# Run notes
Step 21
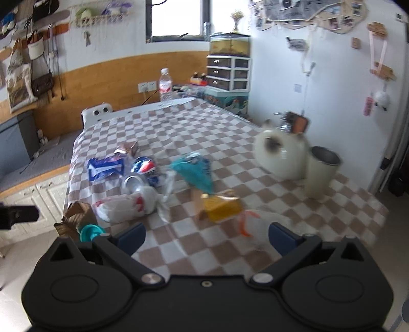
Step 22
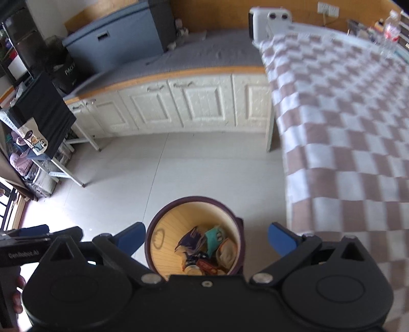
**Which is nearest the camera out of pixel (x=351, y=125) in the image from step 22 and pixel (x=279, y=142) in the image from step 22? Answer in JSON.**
{"result": "pixel (x=351, y=125) in the image from step 22"}

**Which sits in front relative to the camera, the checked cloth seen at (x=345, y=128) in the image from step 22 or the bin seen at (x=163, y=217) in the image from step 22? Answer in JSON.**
{"result": "checked cloth"}

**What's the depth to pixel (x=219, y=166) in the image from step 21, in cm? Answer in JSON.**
{"result_cm": 49.4}

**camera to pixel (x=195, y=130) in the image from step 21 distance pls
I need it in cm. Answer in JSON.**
{"result_cm": 69.0}

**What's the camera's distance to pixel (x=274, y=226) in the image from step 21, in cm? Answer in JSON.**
{"result_cm": 11.5}

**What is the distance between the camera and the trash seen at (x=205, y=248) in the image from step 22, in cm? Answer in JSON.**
{"result_cm": 58.8}

